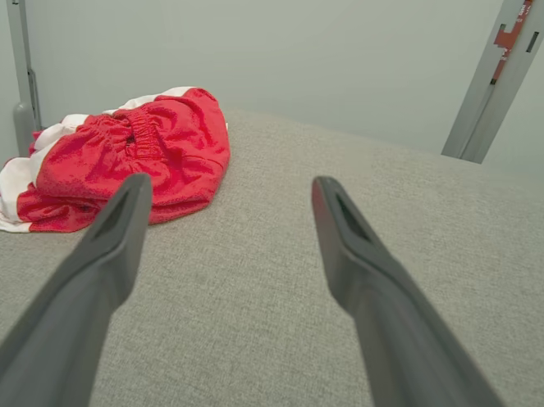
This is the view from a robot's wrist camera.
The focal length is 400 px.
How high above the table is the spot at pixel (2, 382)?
6.3 in
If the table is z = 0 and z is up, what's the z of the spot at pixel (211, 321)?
0.0 in
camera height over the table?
8.7 in
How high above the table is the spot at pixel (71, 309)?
6.3 in
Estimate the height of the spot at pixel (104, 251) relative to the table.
6.3 in
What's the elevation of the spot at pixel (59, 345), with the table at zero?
6.2 in
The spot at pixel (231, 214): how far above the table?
0.0 in
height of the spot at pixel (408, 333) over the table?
6.5 in
